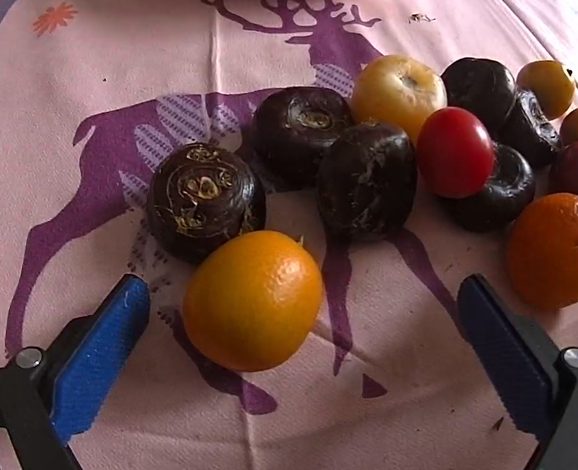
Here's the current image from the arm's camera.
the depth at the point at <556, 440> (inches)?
1.8in.
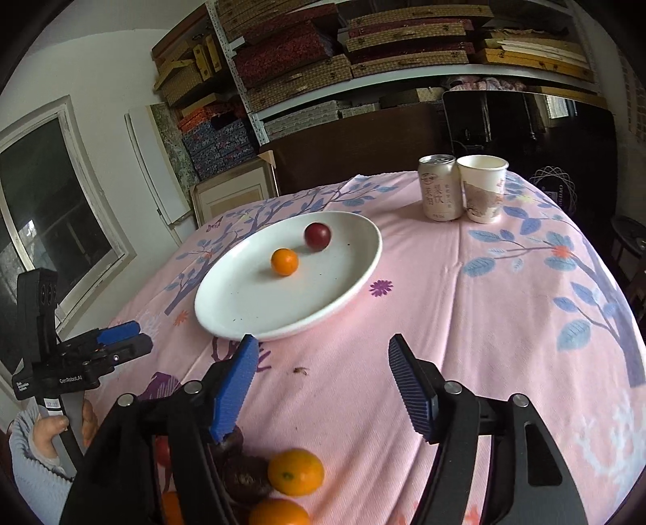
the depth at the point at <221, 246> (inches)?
20.6in.
